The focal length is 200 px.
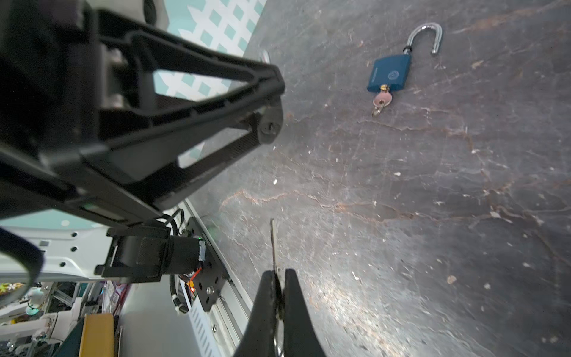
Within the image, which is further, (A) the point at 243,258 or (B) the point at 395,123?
(A) the point at 243,258

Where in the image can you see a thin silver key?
(274, 244)

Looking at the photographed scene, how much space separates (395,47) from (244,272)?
0.35m

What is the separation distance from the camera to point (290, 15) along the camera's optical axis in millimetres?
446

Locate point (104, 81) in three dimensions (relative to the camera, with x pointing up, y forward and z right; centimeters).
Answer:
(2.8, 6.8, -6.0)

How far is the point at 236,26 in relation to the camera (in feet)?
2.02

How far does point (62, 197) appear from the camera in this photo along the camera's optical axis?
0.07 metres

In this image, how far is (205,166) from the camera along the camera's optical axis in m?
0.11

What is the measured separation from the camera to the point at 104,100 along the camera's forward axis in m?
0.07

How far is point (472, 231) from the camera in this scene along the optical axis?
0.496 ft

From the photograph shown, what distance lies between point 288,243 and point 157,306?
0.41m

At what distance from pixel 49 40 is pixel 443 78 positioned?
0.27 metres

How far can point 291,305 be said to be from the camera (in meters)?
0.07

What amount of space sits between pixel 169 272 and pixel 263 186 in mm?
201

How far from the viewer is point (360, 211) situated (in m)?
0.21

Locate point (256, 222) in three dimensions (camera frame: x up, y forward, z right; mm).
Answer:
(-78, 319, -38)

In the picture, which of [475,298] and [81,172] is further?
[475,298]
